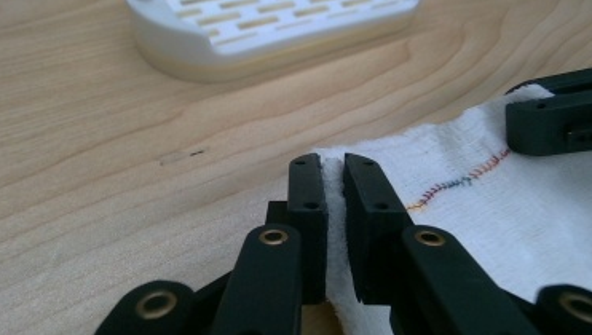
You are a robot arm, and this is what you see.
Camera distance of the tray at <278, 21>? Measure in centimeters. The depth is 16.9 centimeters.
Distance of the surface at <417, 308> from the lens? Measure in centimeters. Around 6.5 centimeters.
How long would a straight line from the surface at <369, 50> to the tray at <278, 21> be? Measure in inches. Around 2.1 inches.
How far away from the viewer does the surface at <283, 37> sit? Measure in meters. It's about 0.160 meters away.
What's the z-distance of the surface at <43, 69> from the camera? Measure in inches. Roughly 5.7 inches from the viewpoint.
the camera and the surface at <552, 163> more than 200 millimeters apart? no
